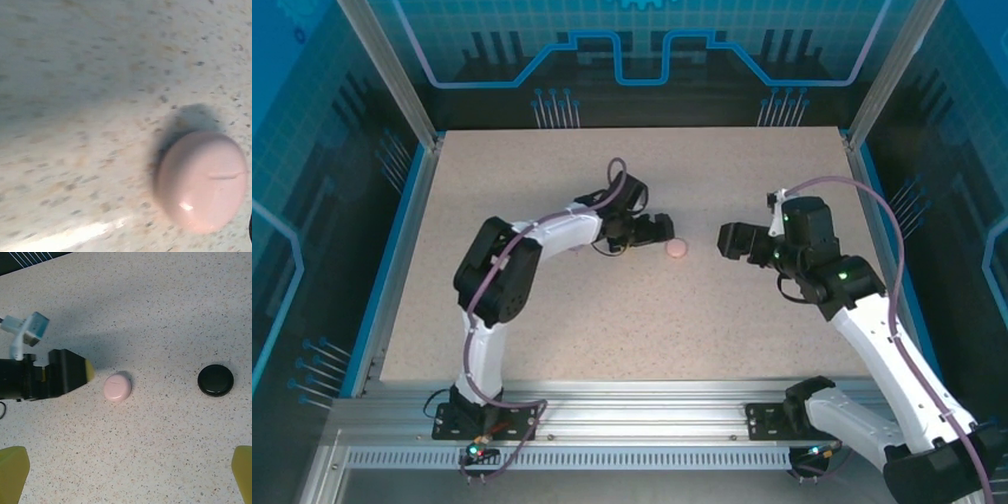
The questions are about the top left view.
Tell me the distance from the viewpoint to the pink case at (x=201, y=181). (Unit: millimeters) Reply in plain English. The camera's distance to the pink case at (x=201, y=181) comes out to 139 millimeters.
I'm trying to figure out if the surface at (x=246, y=209) or the surface at (x=12, y=137) is closer to the camera. Which? Reply in plain English. In this photo, of the surface at (x=246, y=209) and the surface at (x=12, y=137), the one closer to the camera is the surface at (x=12, y=137).
What's the distance to the surface at (x=125, y=118) from the camera position? (Unit: millimeters) Reply in plain English. From the lens, the surface at (x=125, y=118) is about 134 millimeters away.
Give an estimate of the distance between the pink case at (x=201, y=181) and the surface at (x=125, y=118). (Unit: millimeters) Reply in plain English. Straight-line distance, the pink case at (x=201, y=181) to the surface at (x=125, y=118): 44 millimeters.
